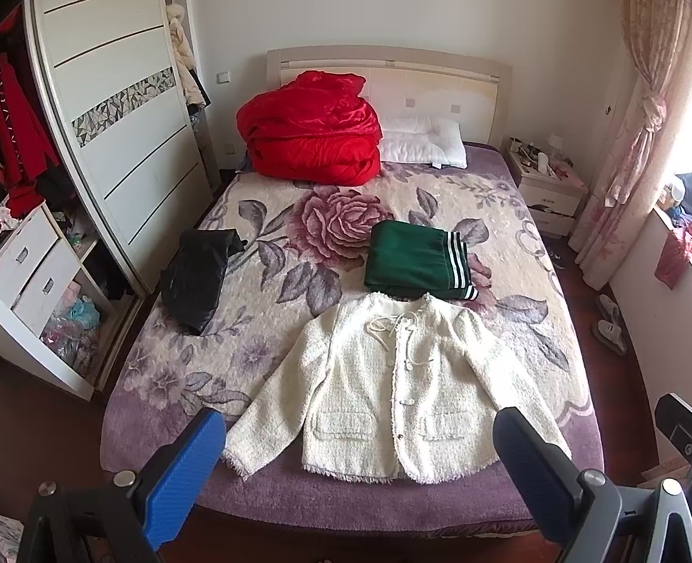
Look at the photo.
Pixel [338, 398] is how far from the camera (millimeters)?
Roughly 745 mm
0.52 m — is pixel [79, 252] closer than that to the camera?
No
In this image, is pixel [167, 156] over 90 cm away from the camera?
Yes
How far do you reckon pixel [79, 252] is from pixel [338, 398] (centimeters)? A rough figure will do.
Roughly 137 cm
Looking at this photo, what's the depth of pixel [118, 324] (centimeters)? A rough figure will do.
Roughly 144 cm
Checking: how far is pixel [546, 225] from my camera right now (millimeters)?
Roughly 1704 mm
